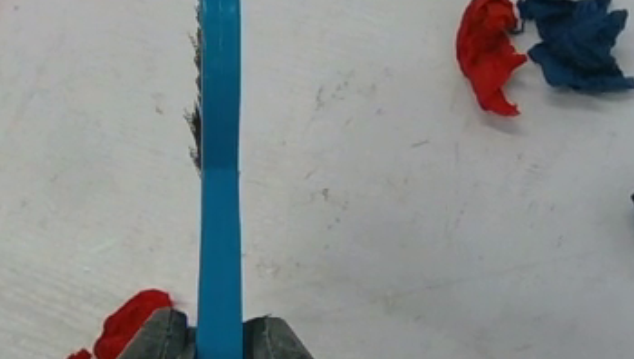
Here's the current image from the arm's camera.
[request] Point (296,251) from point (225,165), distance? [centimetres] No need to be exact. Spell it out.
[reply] twenty-two centimetres
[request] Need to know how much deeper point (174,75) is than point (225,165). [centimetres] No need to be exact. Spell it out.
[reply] twenty-five centimetres
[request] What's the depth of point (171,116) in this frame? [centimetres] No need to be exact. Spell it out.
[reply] thirty-eight centimetres
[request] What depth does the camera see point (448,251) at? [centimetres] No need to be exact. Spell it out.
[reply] thirty-six centimetres
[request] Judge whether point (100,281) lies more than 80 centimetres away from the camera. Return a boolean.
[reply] false
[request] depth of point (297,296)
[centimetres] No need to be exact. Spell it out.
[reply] thirty-five centimetres
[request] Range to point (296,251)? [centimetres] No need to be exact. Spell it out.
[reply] thirty-six centimetres
